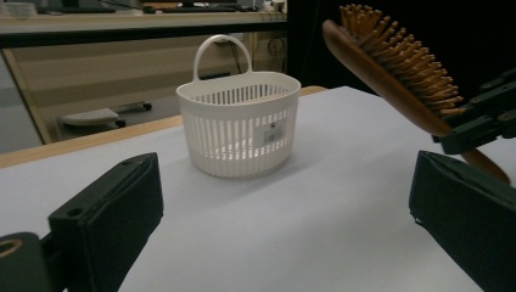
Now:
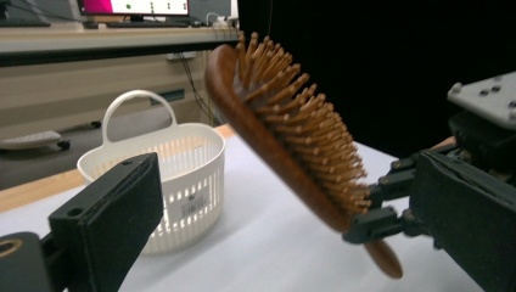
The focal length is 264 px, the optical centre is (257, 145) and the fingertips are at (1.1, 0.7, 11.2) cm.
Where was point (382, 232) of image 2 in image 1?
[481, 137]
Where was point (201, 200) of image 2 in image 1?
[280, 130]
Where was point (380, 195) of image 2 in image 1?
[473, 111]
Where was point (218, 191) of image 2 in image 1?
[291, 130]
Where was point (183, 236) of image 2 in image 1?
[261, 164]
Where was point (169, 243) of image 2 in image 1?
[249, 169]
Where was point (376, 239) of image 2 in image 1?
[474, 147]
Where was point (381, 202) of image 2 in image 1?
[475, 117]
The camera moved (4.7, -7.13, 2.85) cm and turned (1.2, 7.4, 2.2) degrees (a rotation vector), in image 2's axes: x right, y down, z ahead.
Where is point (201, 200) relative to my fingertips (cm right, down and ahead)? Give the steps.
Same point in image 1: (280, 130)
Lens distortion: small
Corrected for the turn = (280, 130) rotated by (-1.2, -7.4, -2.2) degrees = (245, 135)
Disparity in y = 135 - 200 = -65 px
Pixels from centre = 135 - 145 = -10 px
Depth = (focal length × move down - pixels from centre × move ahead) / disparity = (264 × (-7.13) - (-10) × 2.85) / (-65) = (-1882.32 - (-28.5)) / (-65) = -1853.82 / (-65) = 28.5 cm
Right of the camera = (x - centre x) × depth / focal length = (201 - 257) × 28.5 / 264 = -6.0 cm
Down from the camera = (y - centre y) × depth / focal length = (200 - 145) × 28.5 / 264 = 5.9 cm
From the fingertips = (right, down, depth) - fingertips = (-6.0, 5.9, 28.5) - (1.1, 0.7, 11.2) = (-7.1, 5.2, 17.3) cm
Between the fingers? no
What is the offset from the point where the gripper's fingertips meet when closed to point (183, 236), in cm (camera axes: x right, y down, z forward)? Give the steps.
Same point in image 1: (261, 164)
Lens distortion: small
Corrected for the turn = (261, 164) rotated by (-1.2, -7.4, -2.2) degrees = (228, 170)
Disparity in y = 170 - 236 = -66 px
Pixels from centre = 170 - 145 = 25 px
Depth = (focal length × move down - pixels from centre × move ahead) / disparity = (264 × (-7.13) - 25 × 2.85) / (-66) = (-1882.32 - 71.25) / (-66) = -1953.57 / (-66) = 29.6 cm
Right of the camera = (x - centre x) × depth / focal length = (183 - 257) × 29.6 / 264 = -8.3 cm
Down from the camera = (y - centre y) × depth / focal length = (236 - 145) × 29.6 / 264 = 10.2 cm
From the fingertips = (right, down, depth) - fingertips = (-8.3, 10.2, 29.6) - (1.1, 0.7, 11.2) = (-9.4, 9.5, 18.4) cm
Between the fingers? no
